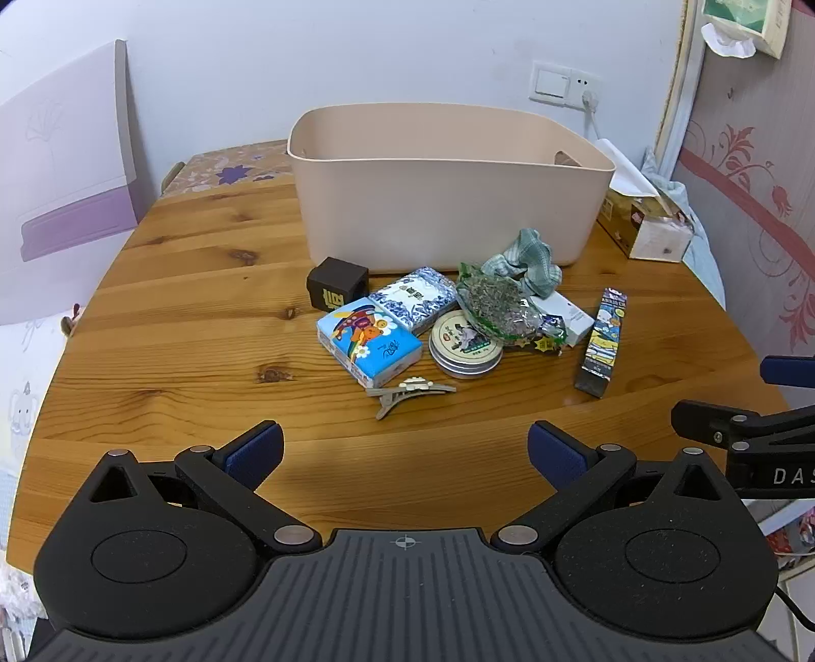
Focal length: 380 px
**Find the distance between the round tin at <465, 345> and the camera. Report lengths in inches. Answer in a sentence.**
The round tin at <465, 345> has a depth from the camera of 10.4 inches.

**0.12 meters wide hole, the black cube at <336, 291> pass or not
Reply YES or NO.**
YES.

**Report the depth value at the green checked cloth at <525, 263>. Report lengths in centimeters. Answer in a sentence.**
Along the camera's viewing axis, the green checked cloth at <525, 263> is 30.4 centimeters out.

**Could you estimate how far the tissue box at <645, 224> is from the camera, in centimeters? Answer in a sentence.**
In this image, the depth of the tissue box at <645, 224> is roughly 35.9 centimeters.

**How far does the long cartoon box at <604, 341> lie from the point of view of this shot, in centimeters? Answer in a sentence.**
In this image, the depth of the long cartoon box at <604, 341> is roughly 26.7 centimeters.

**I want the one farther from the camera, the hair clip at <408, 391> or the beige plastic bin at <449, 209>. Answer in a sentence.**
Ranking the hair clip at <408, 391> and the beige plastic bin at <449, 209> by depth, the farther comes out as the beige plastic bin.

